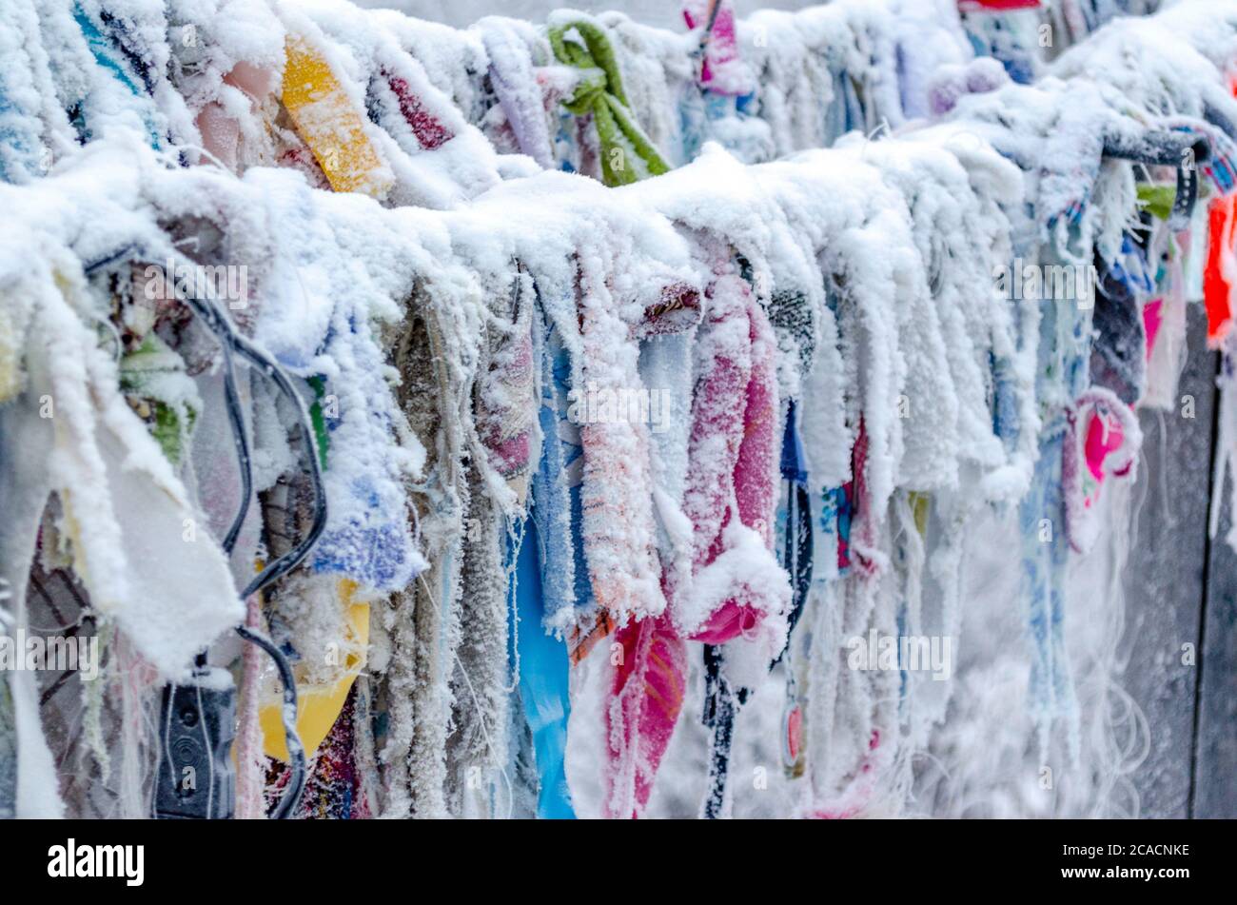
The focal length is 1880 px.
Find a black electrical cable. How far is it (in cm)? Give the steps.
Pixel: (243, 457)
Opposite edges: (134, 248), (292, 813)
Size in the image = sqrt((292 - 134)^2 + (813 - 248)^2) = 587 px
Real size: about 28.9 cm
Depth = focal length * real size / size in the image = 1880 * 28.9 / 587 = 92.6 cm
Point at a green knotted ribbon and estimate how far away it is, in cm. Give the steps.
Pixel: (605, 104)
Opposite edges: (569, 23), (638, 178)
Size in the image = sqrt((638 - 569)^2 + (178 - 23)^2) = 170 px
Real size: about 13.1 cm
Depth = focal length * real size / size in the image = 1880 * 13.1 / 170 = 144.9 cm
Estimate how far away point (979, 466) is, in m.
1.40
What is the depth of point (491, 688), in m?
1.08
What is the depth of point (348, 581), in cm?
99.3
